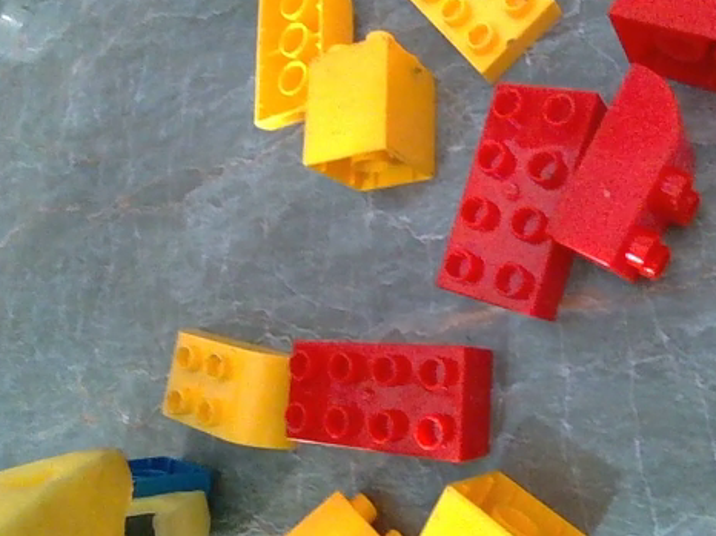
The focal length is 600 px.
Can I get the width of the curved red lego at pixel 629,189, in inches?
1.3 inches.

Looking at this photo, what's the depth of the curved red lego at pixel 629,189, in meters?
0.141 meters.

